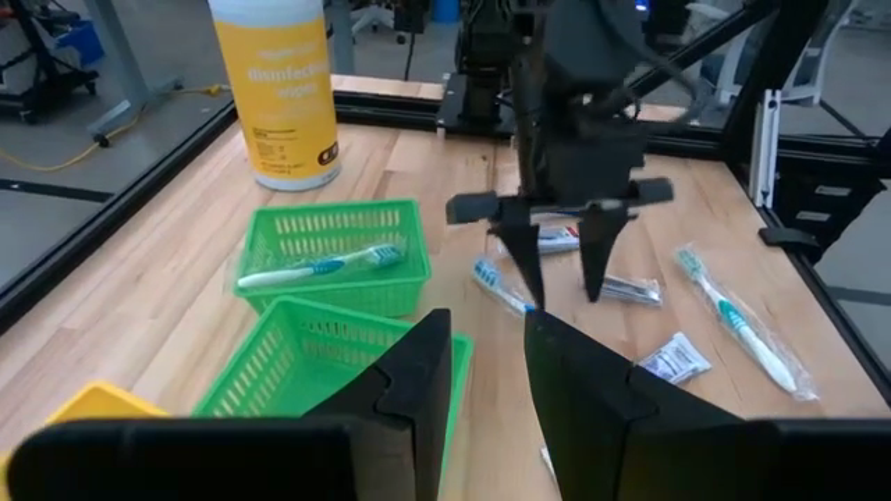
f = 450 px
### In this wrist-cam shot, is the small green plastic basket at pixel (x=311, y=231) right of the fingers? Return a boolean.
False

### How far in front of the tool tip does the small green plastic basket at pixel (x=311, y=231) sit along the gripper's axis, ignoring sideways offset?
29.8 cm.

### In the wrist camera, up or down from the end effector centerline, how far is the toothpaste tube at pixel (x=675, y=362)?
Down by 15.1 cm.

### How far does the arm still need to advance before the fingertips are even with the toothpaste tube at pixel (x=675, y=362)?
21.6 cm.

### Find the left/right offset of the toothpaste tube at pixel (x=675, y=362) relative to the tips of the gripper.
Right by 17.3 cm.

